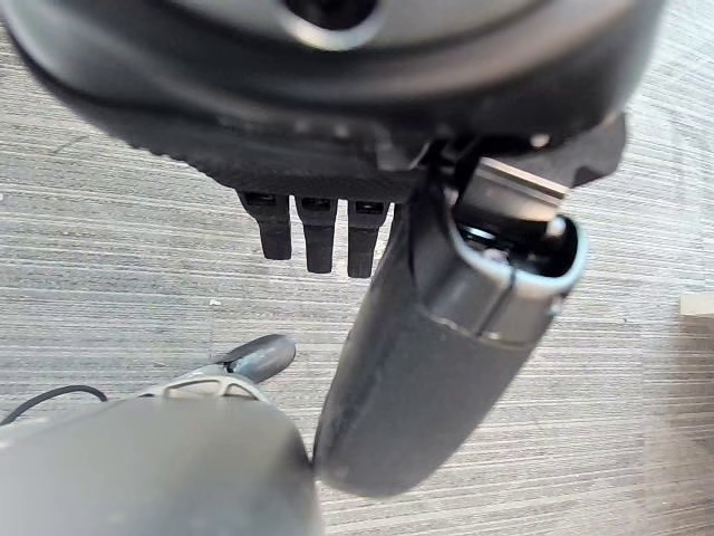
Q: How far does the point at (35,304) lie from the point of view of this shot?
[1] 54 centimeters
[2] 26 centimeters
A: 1
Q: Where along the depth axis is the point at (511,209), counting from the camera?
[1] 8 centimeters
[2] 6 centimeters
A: 2
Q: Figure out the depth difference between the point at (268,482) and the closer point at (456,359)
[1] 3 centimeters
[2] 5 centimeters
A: 2
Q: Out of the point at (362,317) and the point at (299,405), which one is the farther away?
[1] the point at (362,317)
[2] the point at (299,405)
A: 2
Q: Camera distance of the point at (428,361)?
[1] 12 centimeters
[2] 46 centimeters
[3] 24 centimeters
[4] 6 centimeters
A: 4
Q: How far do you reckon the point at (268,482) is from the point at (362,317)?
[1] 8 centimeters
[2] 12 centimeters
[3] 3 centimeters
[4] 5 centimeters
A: 1
